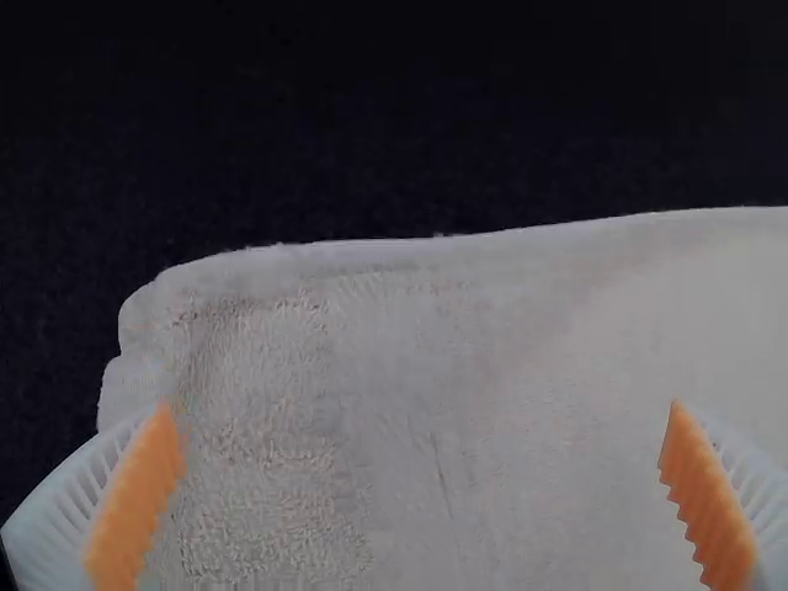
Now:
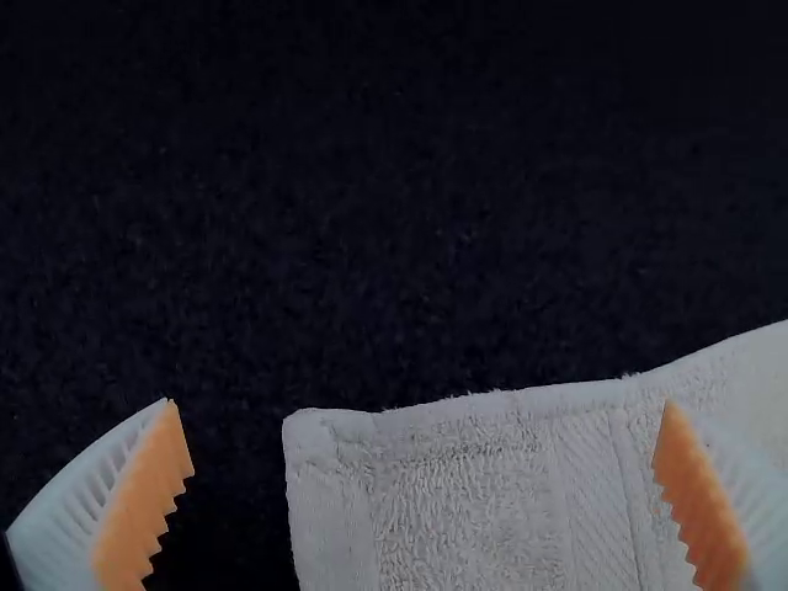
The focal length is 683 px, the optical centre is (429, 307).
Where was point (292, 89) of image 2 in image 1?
[122, 25]
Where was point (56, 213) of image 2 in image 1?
out of view
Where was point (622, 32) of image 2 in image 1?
out of view
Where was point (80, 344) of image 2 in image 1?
out of view
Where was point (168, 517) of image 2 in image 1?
out of view
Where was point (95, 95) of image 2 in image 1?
out of view
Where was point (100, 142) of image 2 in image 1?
out of view
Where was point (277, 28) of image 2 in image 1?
out of view
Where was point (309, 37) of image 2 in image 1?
out of view
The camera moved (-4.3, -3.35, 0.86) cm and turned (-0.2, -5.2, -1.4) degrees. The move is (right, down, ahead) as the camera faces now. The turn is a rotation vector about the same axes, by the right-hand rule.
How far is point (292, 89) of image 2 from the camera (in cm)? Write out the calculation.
In image 1: (122, 25)
Lens distortion: too large to triangulate
Depth by eye ≈ 18.4 cm
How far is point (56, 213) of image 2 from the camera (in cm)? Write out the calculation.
In image 1: out of view, so can't triangulate
Depth by eye ≈ 15.1 cm
